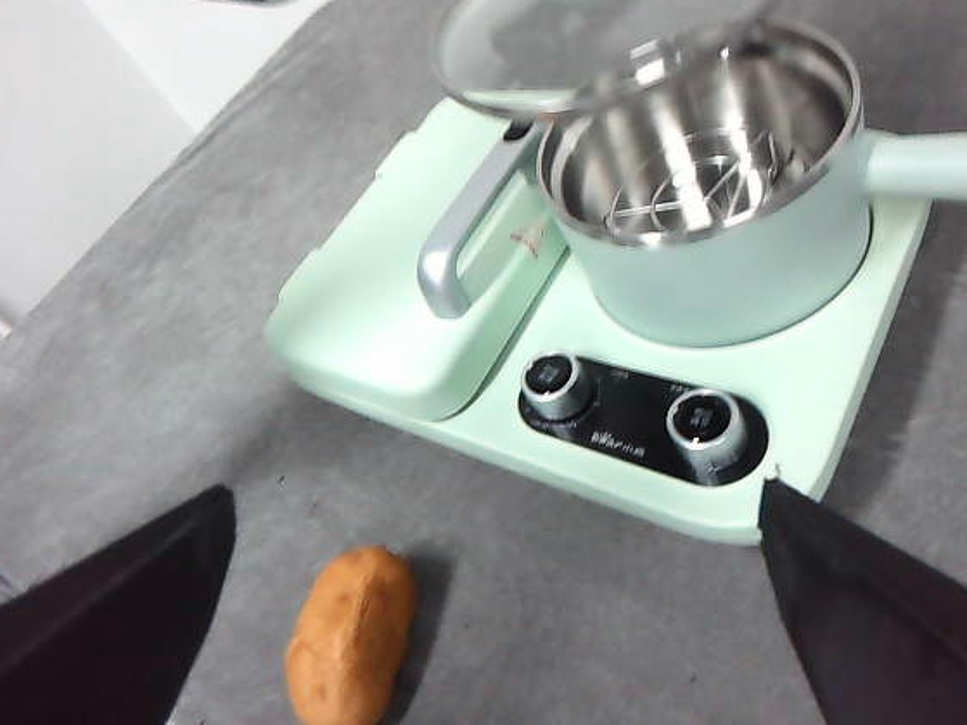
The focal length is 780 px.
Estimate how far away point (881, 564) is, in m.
0.09
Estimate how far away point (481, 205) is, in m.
0.44
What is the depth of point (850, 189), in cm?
35.0
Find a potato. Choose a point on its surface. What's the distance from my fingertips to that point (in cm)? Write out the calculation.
Where the fingertips would meet: at (502, 508), depth ≈ 12.3 cm
Potato: at (346, 653), depth ≈ 39.1 cm
Ahead = object depth - fingertip depth = 39.1 - 12.3 = 26.8 cm
Right of the fingertips ≈ -7.6 cm
Down from the fingertips ≈ 13.6 cm
Total distance = sqrt(ahead^2 + right^2 + down^2) = sqrt(26.8^2 + (-7.6)^2 + 13.6^2) = 31.0 cm
